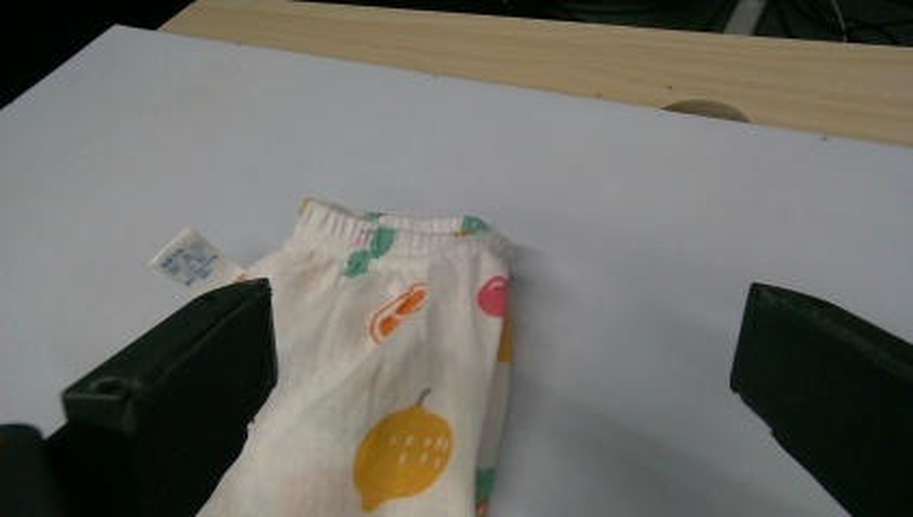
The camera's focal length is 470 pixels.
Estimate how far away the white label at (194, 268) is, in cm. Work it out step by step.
Real size ≈ 2.0 cm
Edges: (182, 284), (213, 245)
Apparent size = √((213 - 182)² + (284 - 245)²) = 50 px
Distance from the camera = focal length · real size / apparent size = 470 · 2.0 / 50 = 18.8 cm
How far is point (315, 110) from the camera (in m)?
0.296
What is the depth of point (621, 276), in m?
0.177
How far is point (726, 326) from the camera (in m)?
0.156
